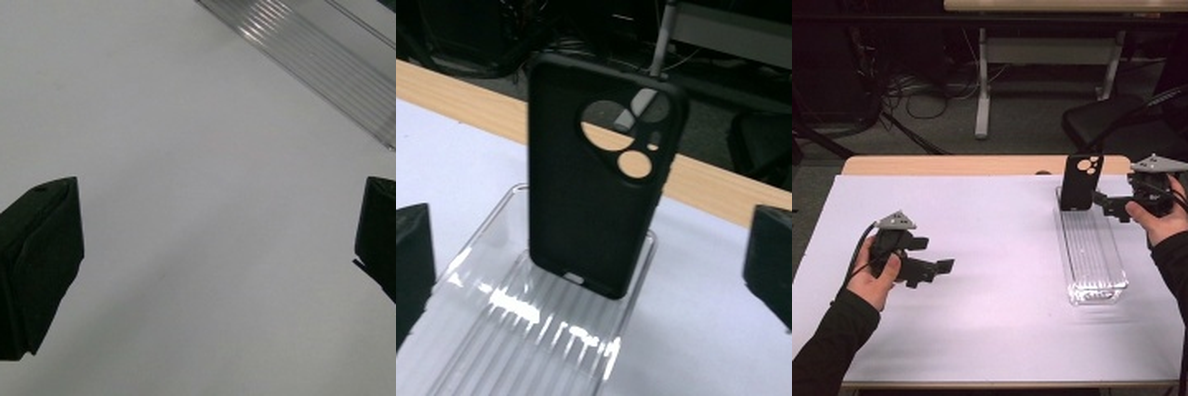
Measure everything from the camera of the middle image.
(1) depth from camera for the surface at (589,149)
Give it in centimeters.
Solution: 19 centimeters.
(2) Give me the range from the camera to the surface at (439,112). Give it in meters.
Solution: 0.44 meters.
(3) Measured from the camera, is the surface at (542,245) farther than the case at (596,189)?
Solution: Yes.
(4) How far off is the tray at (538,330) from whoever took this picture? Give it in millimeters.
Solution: 245 millimeters.
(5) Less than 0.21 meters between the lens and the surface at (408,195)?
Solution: No.
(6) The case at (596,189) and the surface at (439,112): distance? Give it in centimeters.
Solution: 32 centimeters.
